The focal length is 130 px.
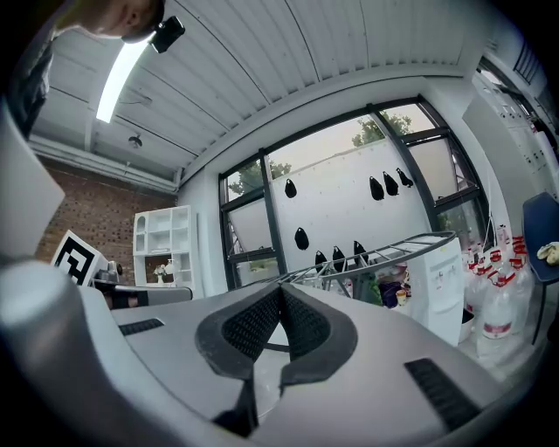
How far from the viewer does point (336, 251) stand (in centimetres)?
126.4

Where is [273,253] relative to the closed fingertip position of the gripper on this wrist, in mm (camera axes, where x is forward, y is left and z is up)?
(1413, 64, -357)

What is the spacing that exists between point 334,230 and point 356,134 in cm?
120.5

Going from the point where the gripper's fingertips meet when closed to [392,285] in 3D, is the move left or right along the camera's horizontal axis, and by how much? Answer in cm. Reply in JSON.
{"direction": "right", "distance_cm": 98.3}

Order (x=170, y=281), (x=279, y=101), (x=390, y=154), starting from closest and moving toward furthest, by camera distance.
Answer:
(x=390, y=154)
(x=279, y=101)
(x=170, y=281)

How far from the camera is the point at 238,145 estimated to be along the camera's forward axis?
5.783 ft

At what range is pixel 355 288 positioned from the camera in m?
0.972

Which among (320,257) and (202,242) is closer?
(320,257)

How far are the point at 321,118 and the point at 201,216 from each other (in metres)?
2.219

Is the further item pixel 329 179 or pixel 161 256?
pixel 161 256

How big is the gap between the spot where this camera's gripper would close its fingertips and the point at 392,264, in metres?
0.524

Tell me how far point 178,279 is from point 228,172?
1.879 m

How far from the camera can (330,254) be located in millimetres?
1314

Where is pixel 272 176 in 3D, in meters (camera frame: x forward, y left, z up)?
(1.811, 0.110, 0.586)

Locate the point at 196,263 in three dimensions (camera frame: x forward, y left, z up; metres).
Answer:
(1.638, 1.163, -0.628)

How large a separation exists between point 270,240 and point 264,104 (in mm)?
1835

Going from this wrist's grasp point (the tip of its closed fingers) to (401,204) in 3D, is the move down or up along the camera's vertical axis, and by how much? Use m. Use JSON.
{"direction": "up", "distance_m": 0.190}

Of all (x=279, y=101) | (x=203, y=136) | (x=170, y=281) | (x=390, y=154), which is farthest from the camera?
(x=203, y=136)

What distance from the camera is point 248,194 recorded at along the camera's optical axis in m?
1.832

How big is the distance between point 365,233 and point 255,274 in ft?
4.897

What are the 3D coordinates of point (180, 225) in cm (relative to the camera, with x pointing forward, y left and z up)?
(172.1, 149.1, -10.8)

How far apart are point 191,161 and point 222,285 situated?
2.240 meters

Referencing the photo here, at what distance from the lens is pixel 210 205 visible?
1.914 m

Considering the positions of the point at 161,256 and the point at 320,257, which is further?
the point at 161,256

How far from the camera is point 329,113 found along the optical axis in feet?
4.543

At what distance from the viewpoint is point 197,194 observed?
2036 mm

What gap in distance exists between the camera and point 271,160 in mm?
1867
